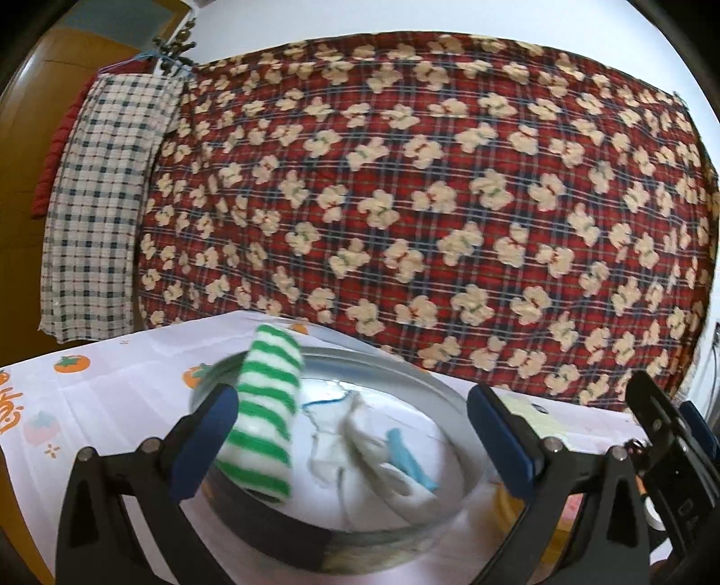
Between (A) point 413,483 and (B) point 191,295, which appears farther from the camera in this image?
(B) point 191,295

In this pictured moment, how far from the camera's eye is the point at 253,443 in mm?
183

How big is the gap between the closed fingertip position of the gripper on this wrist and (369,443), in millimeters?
129

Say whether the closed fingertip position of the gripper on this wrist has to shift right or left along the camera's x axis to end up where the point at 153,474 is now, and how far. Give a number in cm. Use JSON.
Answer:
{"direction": "left", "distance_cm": 5.4}

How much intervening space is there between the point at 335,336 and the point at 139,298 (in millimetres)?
714

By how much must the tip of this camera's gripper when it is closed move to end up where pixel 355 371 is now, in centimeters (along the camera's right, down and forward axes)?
(0.5, 5.1, 23.8)

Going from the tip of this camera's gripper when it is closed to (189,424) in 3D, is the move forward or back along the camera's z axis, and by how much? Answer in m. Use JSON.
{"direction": "back", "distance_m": 0.056}

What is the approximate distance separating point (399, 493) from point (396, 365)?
0.19 meters

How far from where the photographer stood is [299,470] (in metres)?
0.20

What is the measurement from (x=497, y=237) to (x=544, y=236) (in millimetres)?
94

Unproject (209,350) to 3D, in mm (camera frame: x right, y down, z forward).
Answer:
(-234, 70, 405)

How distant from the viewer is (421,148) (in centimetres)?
43.1

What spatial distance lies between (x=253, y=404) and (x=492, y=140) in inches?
21.30

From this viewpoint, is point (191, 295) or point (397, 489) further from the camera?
point (191, 295)

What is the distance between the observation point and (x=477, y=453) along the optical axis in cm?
21.6

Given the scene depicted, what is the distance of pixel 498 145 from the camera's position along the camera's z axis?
0.38 m

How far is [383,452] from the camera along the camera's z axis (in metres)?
0.22

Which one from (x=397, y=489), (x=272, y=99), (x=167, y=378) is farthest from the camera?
(x=272, y=99)

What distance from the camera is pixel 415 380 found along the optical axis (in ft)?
1.09

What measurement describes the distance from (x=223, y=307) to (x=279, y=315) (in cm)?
18.5

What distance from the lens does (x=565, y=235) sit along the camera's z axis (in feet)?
1.22

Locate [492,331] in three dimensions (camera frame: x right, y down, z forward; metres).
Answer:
(0.254, 0.043, 0.452)

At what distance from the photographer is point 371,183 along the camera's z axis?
471 millimetres

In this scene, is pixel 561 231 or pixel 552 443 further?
pixel 561 231

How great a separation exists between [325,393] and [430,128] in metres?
0.49

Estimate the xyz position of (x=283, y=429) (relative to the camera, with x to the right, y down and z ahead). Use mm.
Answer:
(-58, 103, 213)

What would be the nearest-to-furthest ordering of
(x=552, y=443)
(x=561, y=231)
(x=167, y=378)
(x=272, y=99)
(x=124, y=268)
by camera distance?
(x=552, y=443) < (x=167, y=378) < (x=561, y=231) < (x=272, y=99) < (x=124, y=268)
